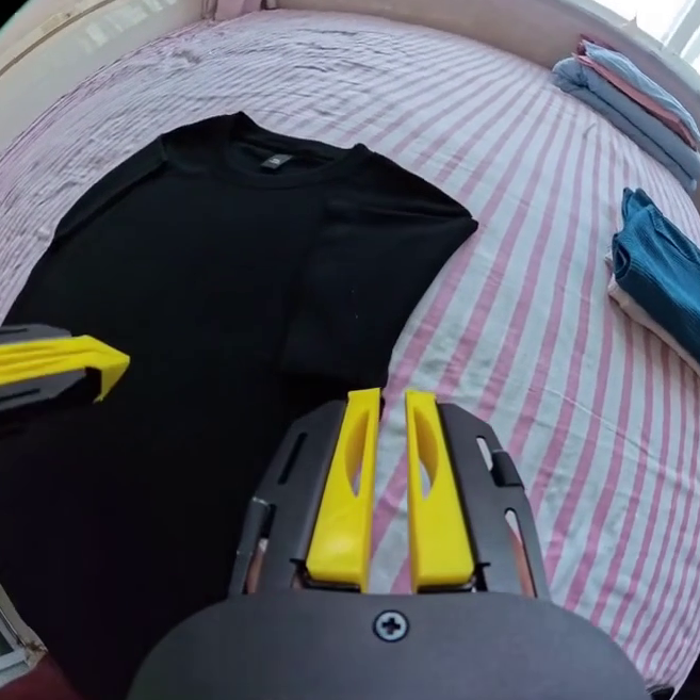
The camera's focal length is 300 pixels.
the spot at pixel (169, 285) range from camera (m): 0.328
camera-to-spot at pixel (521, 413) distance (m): 0.269
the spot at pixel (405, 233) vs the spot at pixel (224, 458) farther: spot at pixel (405, 233)
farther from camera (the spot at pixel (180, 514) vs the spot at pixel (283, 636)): spot at pixel (180, 514)
